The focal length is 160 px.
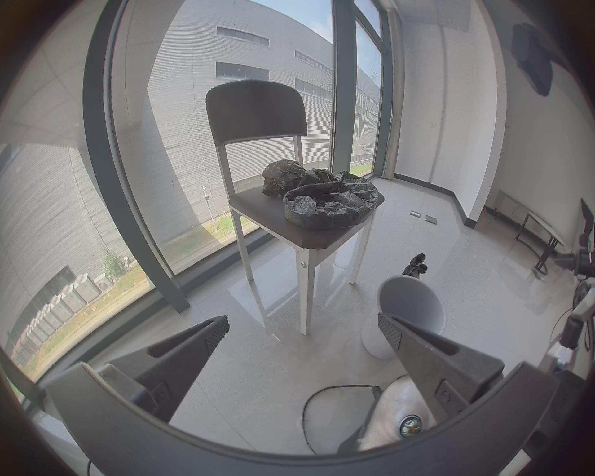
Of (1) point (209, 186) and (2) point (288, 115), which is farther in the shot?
(1) point (209, 186)

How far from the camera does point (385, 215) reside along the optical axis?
1.306 m

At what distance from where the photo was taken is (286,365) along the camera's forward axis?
0.447m

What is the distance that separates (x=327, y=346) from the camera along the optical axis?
499mm

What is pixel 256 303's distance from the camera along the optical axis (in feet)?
2.114

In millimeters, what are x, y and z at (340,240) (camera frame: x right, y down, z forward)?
(90, 3, 328)

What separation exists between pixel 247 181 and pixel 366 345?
2.980 feet

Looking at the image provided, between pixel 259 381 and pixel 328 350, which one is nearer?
pixel 259 381

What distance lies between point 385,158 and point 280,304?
265.7 centimetres

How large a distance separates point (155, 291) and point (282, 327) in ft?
1.980

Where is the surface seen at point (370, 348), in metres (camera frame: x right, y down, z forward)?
(0.247, 0.371, 0.451)

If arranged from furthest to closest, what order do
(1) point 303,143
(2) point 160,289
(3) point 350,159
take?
1. (3) point 350,159
2. (1) point 303,143
3. (2) point 160,289

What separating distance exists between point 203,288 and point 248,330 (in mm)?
325

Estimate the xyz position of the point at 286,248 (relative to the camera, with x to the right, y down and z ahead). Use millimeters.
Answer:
(-62, 58, 939)

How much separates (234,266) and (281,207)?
0.575 m

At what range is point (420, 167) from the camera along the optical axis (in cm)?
211.9

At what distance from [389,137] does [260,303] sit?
2.780 metres

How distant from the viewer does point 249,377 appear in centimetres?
40.8

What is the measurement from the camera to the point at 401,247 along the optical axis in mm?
943

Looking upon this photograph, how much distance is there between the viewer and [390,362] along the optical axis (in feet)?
1.399

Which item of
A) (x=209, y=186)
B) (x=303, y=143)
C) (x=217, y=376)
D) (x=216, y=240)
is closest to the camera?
(x=217, y=376)

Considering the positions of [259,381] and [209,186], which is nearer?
[259,381]

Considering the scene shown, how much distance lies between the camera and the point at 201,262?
0.741 m
